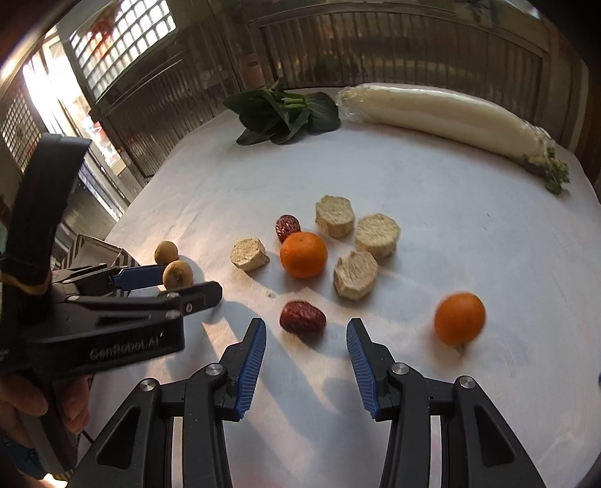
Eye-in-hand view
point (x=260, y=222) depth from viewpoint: 8.0 inches
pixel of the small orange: (x=459, y=318)
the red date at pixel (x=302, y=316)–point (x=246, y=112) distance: 12.7 inches
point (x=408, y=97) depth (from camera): 8.1 inches
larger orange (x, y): (x=303, y=254)
